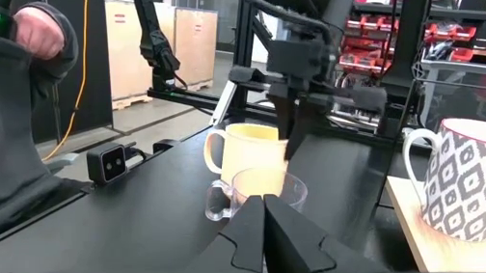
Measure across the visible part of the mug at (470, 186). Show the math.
Actual span ≈ 11.6 cm
Endpoints: (470, 120), (470, 240)
Span in pixels = 240 − 120 = 120 px
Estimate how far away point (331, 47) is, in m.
0.341
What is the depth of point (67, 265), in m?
0.294
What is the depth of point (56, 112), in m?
2.283
